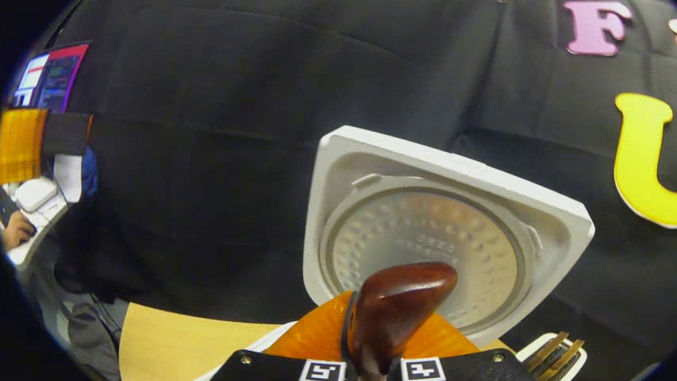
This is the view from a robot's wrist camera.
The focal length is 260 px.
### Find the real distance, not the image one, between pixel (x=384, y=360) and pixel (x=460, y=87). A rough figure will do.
~29 inches.

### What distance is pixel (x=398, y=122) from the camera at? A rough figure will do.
~28 inches.

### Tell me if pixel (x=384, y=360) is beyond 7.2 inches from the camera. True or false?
False.

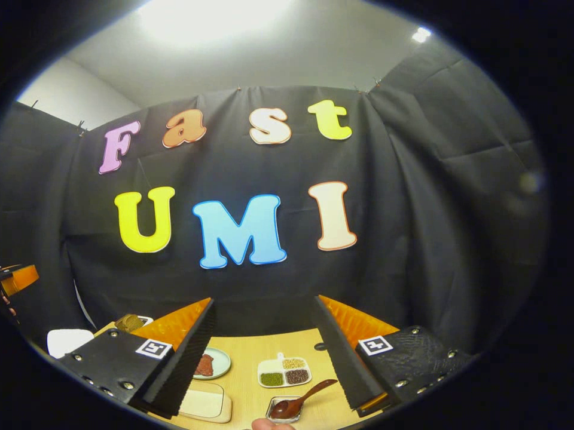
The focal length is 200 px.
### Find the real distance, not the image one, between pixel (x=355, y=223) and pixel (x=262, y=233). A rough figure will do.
~15 inches.

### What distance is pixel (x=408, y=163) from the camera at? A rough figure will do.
~28 inches.

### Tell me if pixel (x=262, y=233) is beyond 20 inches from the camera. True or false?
True.

